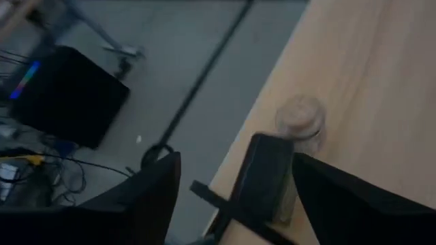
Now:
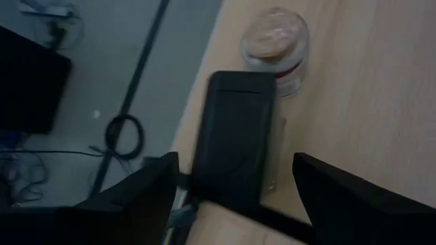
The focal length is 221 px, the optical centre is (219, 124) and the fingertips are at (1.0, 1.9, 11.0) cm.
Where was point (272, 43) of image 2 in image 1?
[297, 118]
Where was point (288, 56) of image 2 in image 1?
[308, 128]
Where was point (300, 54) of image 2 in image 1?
[317, 127]
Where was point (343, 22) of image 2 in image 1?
[356, 106]
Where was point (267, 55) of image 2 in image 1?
[293, 125]
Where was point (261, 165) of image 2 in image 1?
[276, 198]
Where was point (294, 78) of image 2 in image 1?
[313, 143]
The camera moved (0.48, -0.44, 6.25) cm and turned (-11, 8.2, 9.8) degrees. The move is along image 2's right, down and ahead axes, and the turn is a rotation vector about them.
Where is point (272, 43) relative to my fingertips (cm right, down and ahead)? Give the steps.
In image 1: (297, 118)
Lens distortion: small, but the parallax is too slight for a reliable depth
Depth by eye ≈ 11.3 cm
Right of the camera = (x - centre x) × depth / focal length = (272 - 219) × 11.3 / 221 = 2.7 cm
Down from the camera = (y - centre y) × depth / focal length = (43 - 124) × 11.3 / 221 = -4.1 cm
Offset = (right, down, depth) - fingertips = (2.7, -4.1, 11.3) - (1.0, 1.9, 11.0) = (1.7, -6.0, 0.3) cm
Between the fingers? no
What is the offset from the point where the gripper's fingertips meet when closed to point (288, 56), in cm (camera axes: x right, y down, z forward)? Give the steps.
In image 1: (308, 128)
Lens distortion: small, but the parallax is too slight for a reliable depth
Depth by eye ≈ 11.8 cm
Right of the camera = (x - centre x) × depth / focal length = (288 - 219) × 11.8 / 221 = 3.7 cm
Down from the camera = (y - centre y) × depth / focal length = (56 - 124) × 11.8 / 221 = -3.6 cm
Offset = (right, down, depth) - fingertips = (3.7, -3.6, 11.8) - (1.0, 1.9, 11.0) = (2.7, -5.5, 0.8) cm
Between the fingers? no
